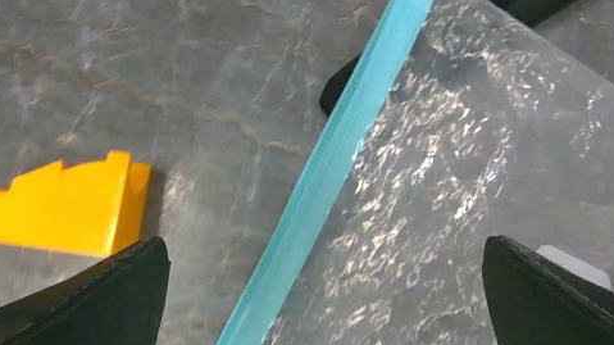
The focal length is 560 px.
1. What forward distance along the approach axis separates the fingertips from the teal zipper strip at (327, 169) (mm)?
56
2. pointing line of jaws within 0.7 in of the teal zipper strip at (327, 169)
no
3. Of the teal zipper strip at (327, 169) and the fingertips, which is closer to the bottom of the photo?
the fingertips
